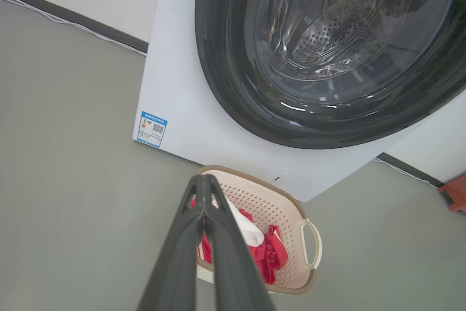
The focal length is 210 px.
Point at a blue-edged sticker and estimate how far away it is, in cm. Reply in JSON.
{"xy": [153, 124], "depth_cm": 58.1}
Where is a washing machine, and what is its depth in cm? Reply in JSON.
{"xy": [291, 84], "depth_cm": 44.9}
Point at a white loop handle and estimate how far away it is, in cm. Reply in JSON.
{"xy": [306, 221], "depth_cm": 48.8}
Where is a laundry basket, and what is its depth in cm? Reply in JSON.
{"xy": [274, 208], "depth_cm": 54.9}
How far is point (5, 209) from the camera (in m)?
0.427
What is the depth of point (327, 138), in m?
0.475
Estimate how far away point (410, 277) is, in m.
0.673
